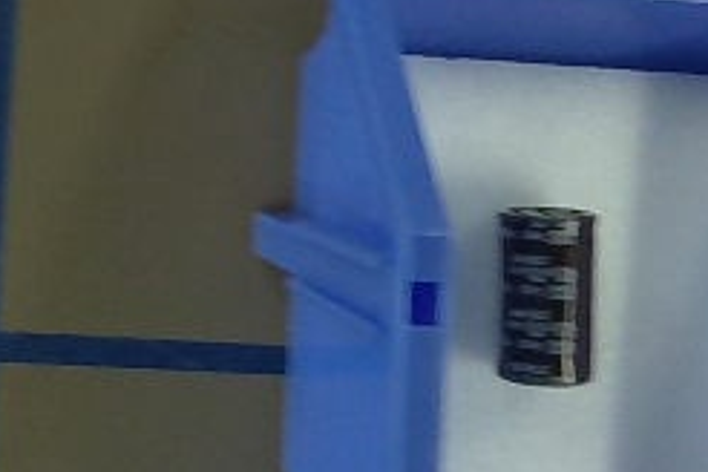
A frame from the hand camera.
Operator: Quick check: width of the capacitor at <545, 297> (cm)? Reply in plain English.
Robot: 3.0 cm
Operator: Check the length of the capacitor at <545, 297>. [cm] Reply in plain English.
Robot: Looks like 5.8 cm.
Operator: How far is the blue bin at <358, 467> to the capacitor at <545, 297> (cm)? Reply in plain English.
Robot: Estimated: 10.7 cm.
